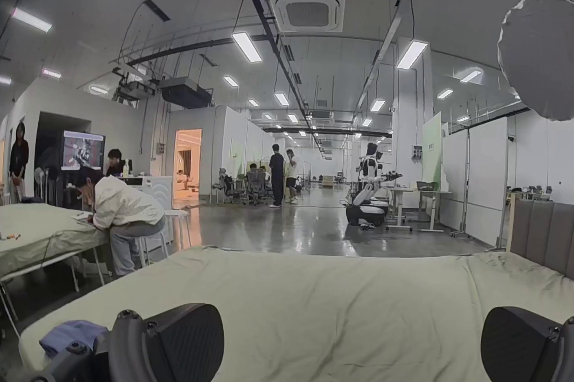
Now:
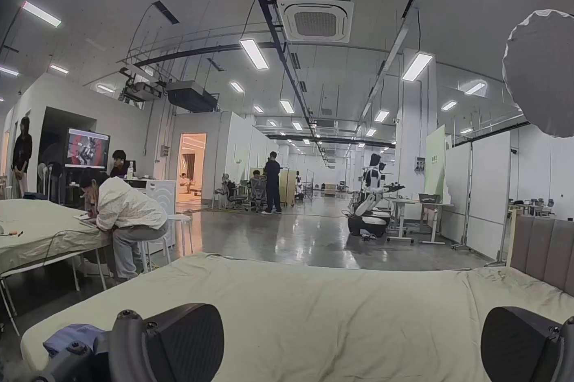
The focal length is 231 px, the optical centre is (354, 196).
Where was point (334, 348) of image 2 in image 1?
[332, 336]
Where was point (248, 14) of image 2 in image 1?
[239, 7]
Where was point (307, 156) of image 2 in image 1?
[303, 148]
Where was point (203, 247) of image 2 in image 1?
[202, 242]
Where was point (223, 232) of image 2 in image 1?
[221, 226]
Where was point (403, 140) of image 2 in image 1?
[400, 129]
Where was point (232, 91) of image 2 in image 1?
[225, 86]
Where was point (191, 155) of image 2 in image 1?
[187, 152]
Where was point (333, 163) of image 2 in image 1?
[329, 154]
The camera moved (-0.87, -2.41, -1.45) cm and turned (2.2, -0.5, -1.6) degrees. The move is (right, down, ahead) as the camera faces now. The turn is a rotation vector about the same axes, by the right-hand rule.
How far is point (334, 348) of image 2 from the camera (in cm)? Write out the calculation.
Match in image 1: (332, 336)
Lens distortion: too large to triangulate
Depth by eye ~ 53.3 cm
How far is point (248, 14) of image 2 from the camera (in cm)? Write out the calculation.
Match in image 1: (239, 7)
Lens distortion: too large to triangulate
Depth by eye ~ 414.9 cm
